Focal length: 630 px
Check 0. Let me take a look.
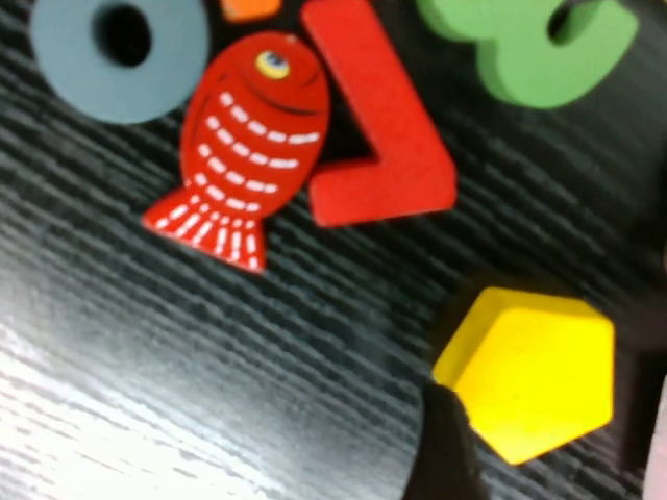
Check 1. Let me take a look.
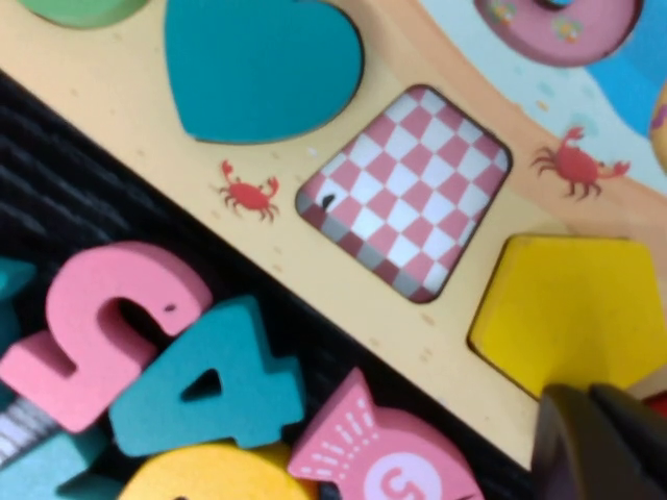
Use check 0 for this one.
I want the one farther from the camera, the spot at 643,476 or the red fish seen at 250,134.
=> The spot at 643,476
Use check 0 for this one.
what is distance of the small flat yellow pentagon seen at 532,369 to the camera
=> 12.4 cm
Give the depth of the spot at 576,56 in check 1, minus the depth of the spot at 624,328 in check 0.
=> -2.3 cm
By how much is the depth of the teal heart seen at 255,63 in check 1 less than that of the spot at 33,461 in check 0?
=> 2.2 cm
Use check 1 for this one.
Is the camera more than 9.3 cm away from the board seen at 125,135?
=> Yes
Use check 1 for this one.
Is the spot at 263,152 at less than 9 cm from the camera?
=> No
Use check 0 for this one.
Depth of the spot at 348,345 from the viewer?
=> 13.6 cm
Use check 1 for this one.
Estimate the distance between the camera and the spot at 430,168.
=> 12.4 cm
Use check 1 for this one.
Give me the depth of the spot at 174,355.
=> 12.3 cm
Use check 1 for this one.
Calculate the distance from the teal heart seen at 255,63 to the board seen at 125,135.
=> 3.0 cm
